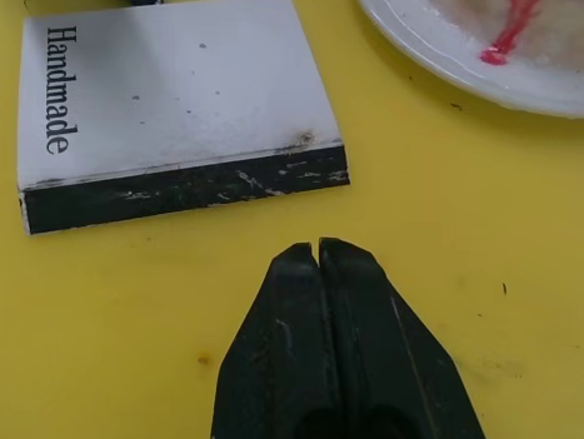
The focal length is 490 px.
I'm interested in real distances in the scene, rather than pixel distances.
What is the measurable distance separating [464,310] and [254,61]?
0.09 metres

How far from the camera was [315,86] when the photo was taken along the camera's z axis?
14.6cm

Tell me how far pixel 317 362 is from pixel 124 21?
0.13m

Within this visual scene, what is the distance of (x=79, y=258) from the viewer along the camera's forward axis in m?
0.12

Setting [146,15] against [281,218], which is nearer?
[281,218]

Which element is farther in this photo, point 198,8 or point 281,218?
point 198,8

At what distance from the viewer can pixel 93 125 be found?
13.1 centimetres

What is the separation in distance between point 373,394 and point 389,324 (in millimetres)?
13

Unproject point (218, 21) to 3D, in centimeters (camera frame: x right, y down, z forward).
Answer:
(-2.4, -6.4, 15.5)

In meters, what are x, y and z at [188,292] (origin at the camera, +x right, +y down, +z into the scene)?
(-0.025, 0.017, 0.117)

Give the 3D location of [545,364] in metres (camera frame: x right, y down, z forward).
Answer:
(0.059, 0.034, 0.117)

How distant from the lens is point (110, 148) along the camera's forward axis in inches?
5.04

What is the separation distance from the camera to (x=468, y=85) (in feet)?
0.47

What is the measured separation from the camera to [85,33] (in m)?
0.15

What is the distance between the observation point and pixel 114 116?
13.3 cm

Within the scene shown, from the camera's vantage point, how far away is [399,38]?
0.15 meters

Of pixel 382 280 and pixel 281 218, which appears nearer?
pixel 382 280

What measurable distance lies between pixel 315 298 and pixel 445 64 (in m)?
0.10

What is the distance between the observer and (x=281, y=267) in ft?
0.27

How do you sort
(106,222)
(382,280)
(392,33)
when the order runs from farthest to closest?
(392,33) > (106,222) > (382,280)

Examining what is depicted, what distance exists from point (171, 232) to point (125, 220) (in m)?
0.01

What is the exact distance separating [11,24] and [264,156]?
0.314 feet

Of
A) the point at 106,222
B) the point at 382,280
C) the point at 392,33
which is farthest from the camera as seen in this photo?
the point at 392,33
